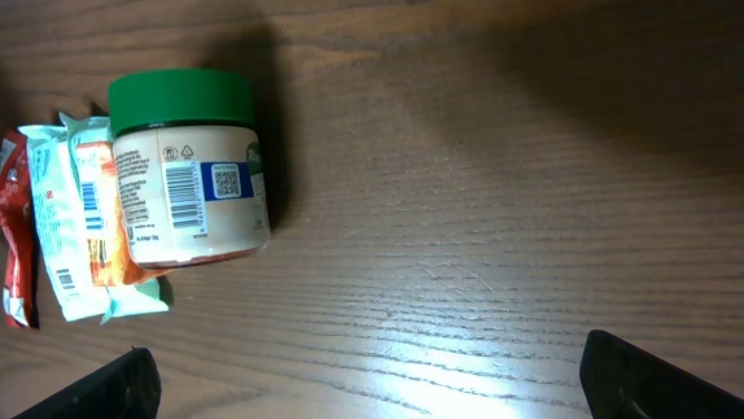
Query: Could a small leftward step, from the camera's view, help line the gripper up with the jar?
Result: yes
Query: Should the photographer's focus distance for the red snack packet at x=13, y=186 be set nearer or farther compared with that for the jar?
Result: farther
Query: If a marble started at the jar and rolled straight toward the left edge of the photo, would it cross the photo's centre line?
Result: no
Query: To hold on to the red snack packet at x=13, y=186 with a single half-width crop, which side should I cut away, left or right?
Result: right
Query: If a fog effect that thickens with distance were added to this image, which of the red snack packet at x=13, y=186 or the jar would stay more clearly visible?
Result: the jar
